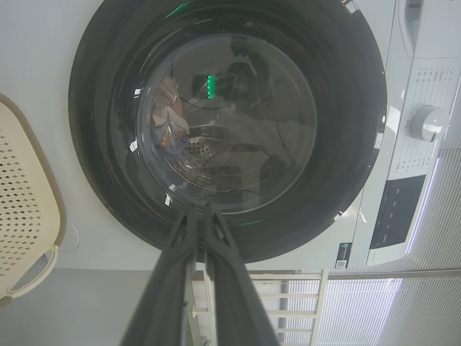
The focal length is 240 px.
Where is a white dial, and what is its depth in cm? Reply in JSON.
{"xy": [428, 124], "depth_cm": 41.8}
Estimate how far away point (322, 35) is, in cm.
32.2
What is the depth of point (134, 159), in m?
0.450
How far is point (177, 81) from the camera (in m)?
0.425
